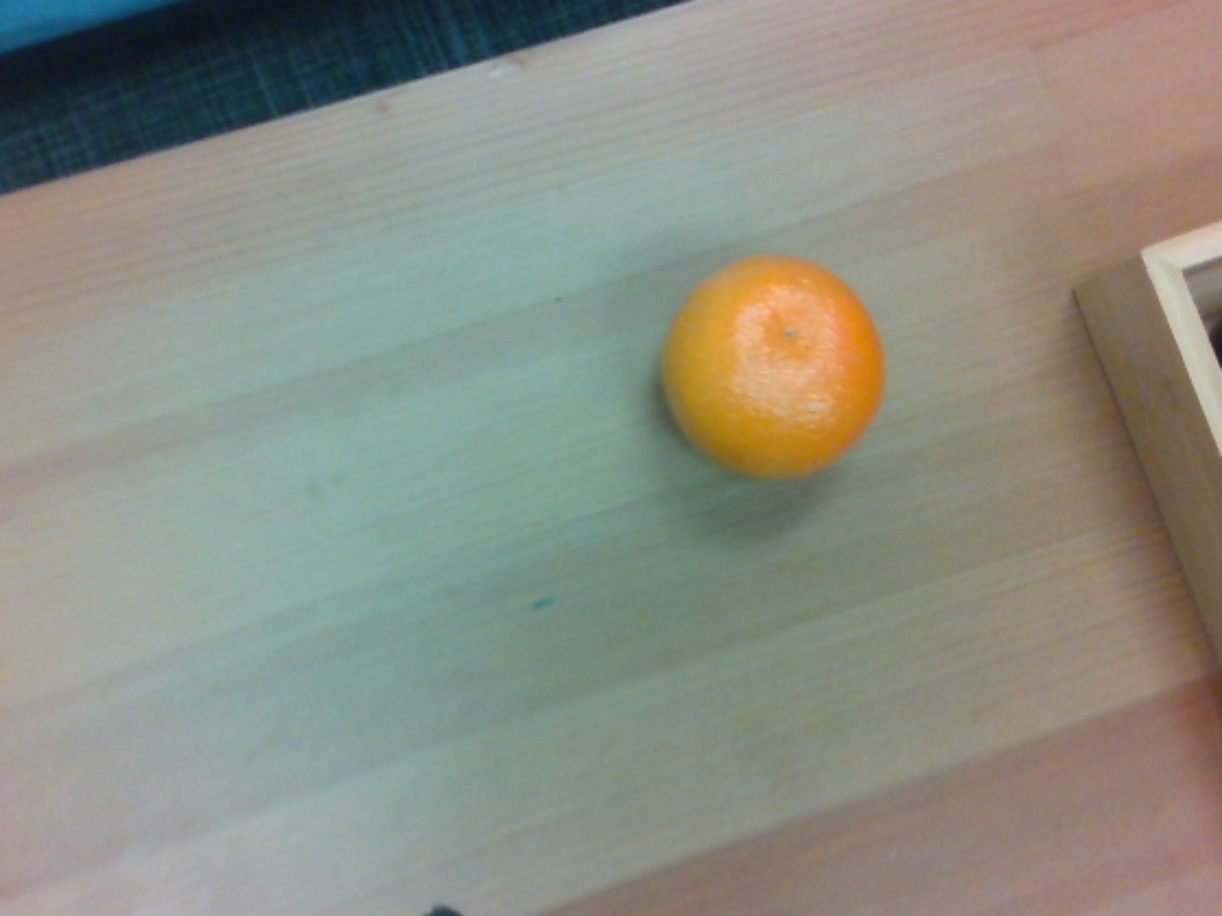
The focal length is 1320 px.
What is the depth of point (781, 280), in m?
0.307
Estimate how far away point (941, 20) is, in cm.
35.7
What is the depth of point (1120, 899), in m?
0.328
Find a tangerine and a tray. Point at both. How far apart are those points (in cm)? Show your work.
Tangerine: at (770, 366), depth ≈ 30.2 cm
Tray: at (1168, 388), depth ≈ 31.7 cm
Difference in the image plane ≈ 9.7 cm
Depth difference = 31.7 - 30.2 = 1.5 cm
Straight-line distance = √(difference in the image plane² + depth difference²) = √(9.7² + 1.5²) = 9.8 cm
